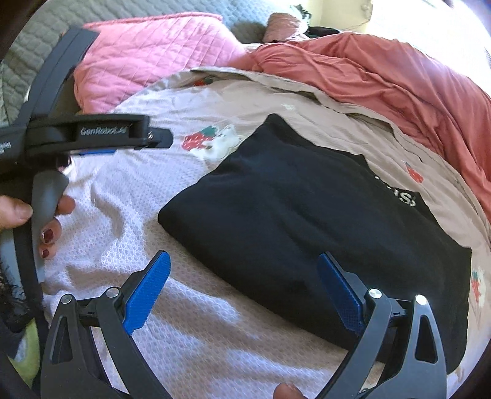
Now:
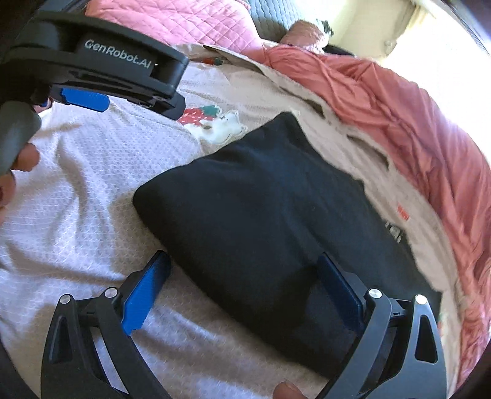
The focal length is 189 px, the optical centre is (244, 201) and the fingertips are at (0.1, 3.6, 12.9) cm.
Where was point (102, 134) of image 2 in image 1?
[124, 176]
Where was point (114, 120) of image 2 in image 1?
[131, 162]
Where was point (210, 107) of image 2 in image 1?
[208, 128]
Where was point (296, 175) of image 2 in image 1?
[286, 170]
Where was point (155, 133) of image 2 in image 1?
[166, 164]
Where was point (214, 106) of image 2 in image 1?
[211, 126]
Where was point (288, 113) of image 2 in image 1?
[273, 114]
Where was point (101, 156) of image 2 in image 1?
[128, 193]
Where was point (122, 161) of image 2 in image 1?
[146, 193]
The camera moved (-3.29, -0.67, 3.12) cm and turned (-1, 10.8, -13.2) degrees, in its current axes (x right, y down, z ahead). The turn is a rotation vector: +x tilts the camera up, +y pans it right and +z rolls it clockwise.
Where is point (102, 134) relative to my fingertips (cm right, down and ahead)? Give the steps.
In image 1: (124, 176)
Lens distortion: too large to triangulate
Depth by eye ≈ 13.7 cm
Right of the camera ≈ -13.9 cm
Down from the camera ≈ -6.6 cm
From the fingertips = (right, down, depth) − fingertips = (-13.9, -6.6, 13.7) − (0.1, 3.6, 12.9) = (-14.0, -10.2, 0.8) cm
Between the fingers? no
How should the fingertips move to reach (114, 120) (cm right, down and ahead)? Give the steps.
In image 1: (131, 162)
Lens distortion: too large to triangulate
Depth by eye ≈ 15.7 cm
Right of the camera ≈ -14.3 cm
Down from the camera ≈ -8.9 cm
From the fingertips = (right, down, depth) − fingertips = (-14.3, -8.9, 15.7) − (0.1, 3.6, 12.9) = (-14.4, -12.5, 2.8) cm
Between the fingers? no
